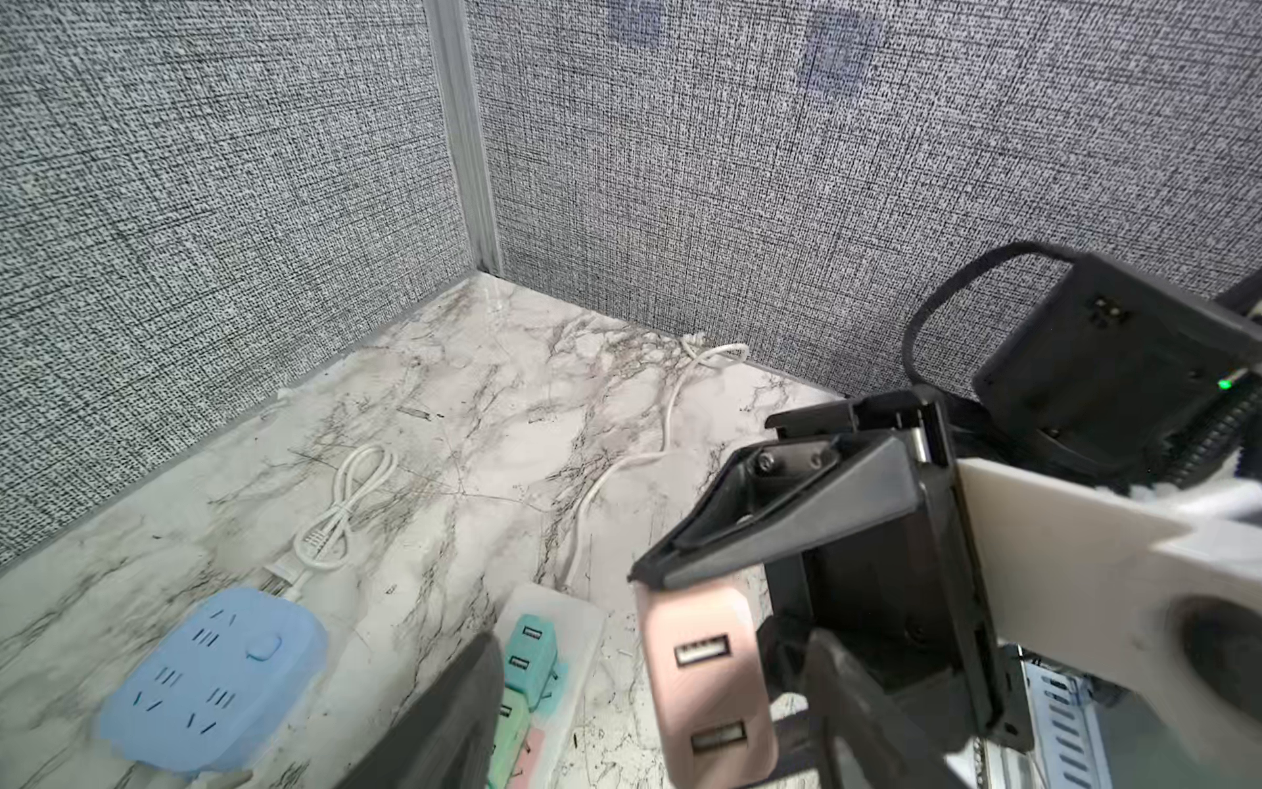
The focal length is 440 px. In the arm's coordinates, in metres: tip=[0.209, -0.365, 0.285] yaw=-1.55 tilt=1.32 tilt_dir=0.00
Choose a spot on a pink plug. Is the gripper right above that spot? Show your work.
Pink plug: pixel (704, 684)
Spot straight below the gripper: (645, 651)
Offset right in the image: about 0.014 m
Offset up in the image: about -0.003 m
Image right, in the arm's axes = (cos(yaw), sin(yaw)) = (cos(-1.55), sin(-1.55)) = (0.021, -1.000)
Image up, in the arm's axes = (-sin(yaw), cos(yaw)) = (1.000, 0.021)
Move = offset right * image right + offset up * image up = 0.014 * (0.021, -1.000) + (-0.003) * (1.000, 0.021) = (-0.003, -0.014) m
New position = tip + move = (0.209, -0.365) + (-0.003, -0.014) = (0.206, -0.379) m
Length of the move = sqrt((-0.003)^2 + (-0.014)^2) = 0.014 m
Lined up (within 0.02 m)? 0.014 < 0.02, so yes
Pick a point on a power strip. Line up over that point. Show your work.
Power strip: pixel (580, 618)
Spot straight below the gripper: (645, 651)
Offset right in the image: about -0.028 m
Offset up in the image: about 0.113 m
Image right, in the arm's axes = (cos(yaw), sin(yaw)) = (cos(-1.55), sin(-1.55)) = (0.021, -1.000)
Image up, in the arm's axes = (-sin(yaw), cos(yaw)) = (1.000, 0.021)
Move = offset right * image right + offset up * image up = -0.028 * (0.021, -1.000) + 0.113 * (1.000, 0.021) = (0.112, 0.030) m
New position = tip + move = (0.209, -0.365) + (0.112, 0.030) = (0.321, -0.335) m
Length of the move = sqrt(0.112^2 + 0.030^2) = 0.116 m
Already lined up (within 0.02 m)? 0.116 >= 0.02, so no
